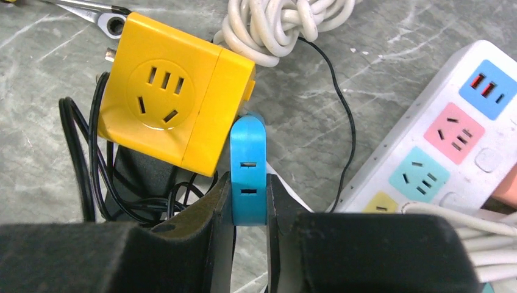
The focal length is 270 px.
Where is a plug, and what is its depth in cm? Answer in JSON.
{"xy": [180, 85], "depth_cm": 12.1}
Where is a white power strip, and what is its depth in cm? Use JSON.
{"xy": [442, 160], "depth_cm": 19.1}
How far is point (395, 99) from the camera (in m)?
0.224
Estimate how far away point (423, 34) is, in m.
0.226
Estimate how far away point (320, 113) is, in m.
0.224
